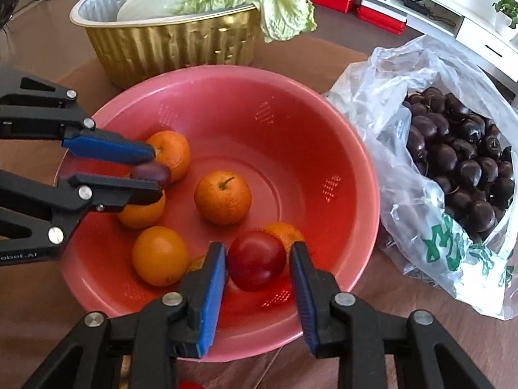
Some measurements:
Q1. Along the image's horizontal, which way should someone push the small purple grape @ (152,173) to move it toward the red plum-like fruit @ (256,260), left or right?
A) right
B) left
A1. A

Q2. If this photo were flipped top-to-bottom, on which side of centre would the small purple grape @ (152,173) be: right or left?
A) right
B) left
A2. B

